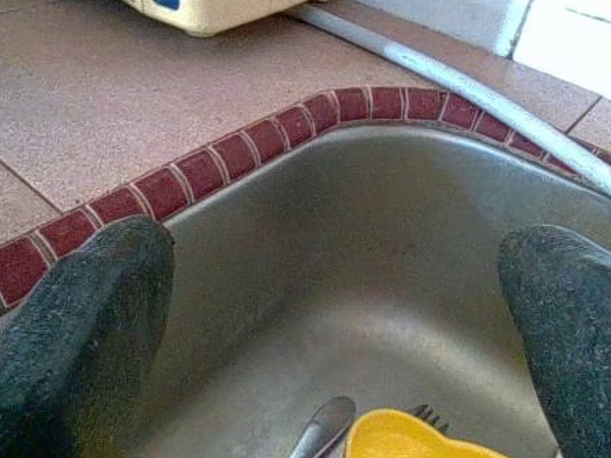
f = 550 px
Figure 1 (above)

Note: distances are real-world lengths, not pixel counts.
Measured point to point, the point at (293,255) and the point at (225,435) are 9.8 cm apart.
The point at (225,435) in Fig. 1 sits 27.4 cm from the camera.
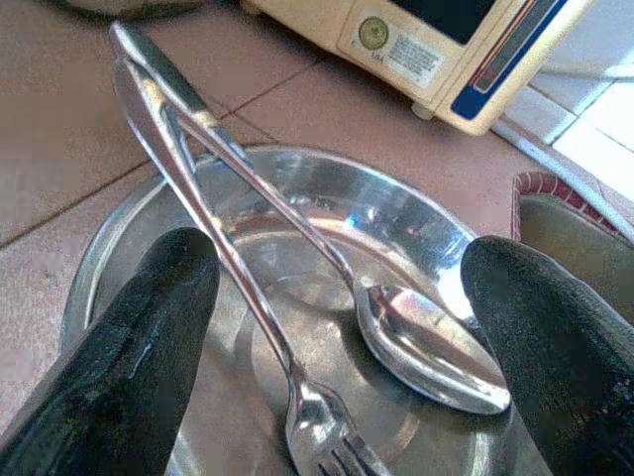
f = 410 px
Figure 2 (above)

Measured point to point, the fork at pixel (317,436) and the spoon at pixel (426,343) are 5.6 cm apart.
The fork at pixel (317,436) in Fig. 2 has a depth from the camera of 11.7 cm.
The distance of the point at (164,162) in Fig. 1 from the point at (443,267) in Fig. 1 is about 17.1 cm.
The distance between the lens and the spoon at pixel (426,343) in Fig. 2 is 15.0 cm.
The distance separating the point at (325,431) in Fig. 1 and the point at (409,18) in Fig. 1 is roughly 26.1 cm.
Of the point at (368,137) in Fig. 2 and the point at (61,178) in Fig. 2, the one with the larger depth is the point at (368,137) in Fig. 2.
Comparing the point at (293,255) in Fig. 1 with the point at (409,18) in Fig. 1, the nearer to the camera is the point at (293,255) in Fig. 1.
